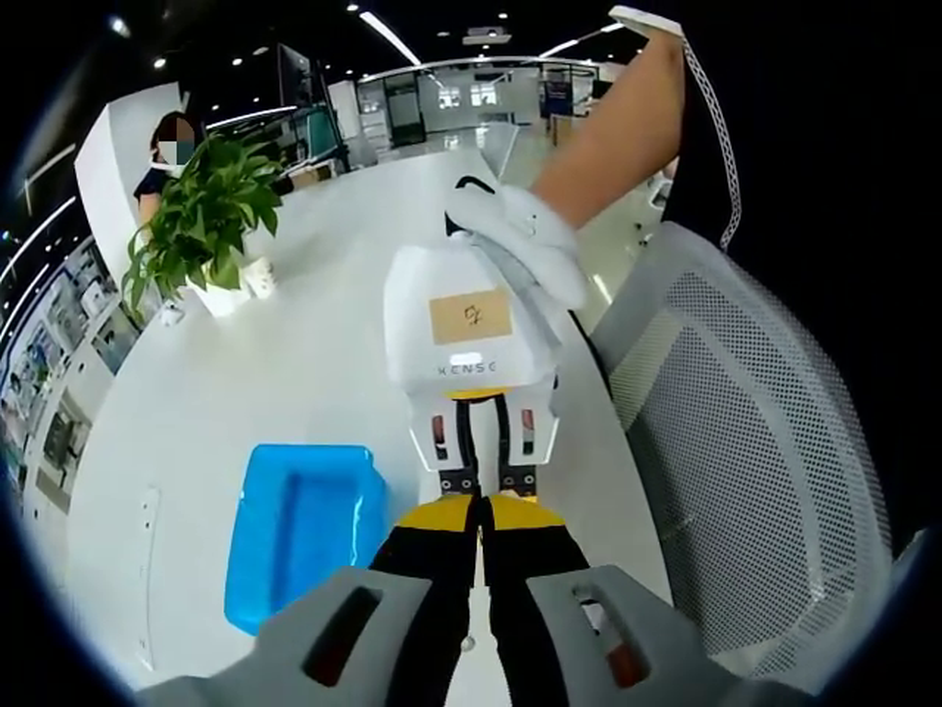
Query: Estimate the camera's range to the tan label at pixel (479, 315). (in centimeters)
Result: I'd say 10.7 cm.
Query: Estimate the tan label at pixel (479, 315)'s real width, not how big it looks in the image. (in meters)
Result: Best guess: 0.016 m.
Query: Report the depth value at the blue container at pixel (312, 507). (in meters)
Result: Its depth is about 0.225 m.
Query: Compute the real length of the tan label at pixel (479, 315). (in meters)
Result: 0.027 m end to end.
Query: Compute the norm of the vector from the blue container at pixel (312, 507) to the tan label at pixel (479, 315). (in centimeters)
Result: They're about 24.0 cm apart.
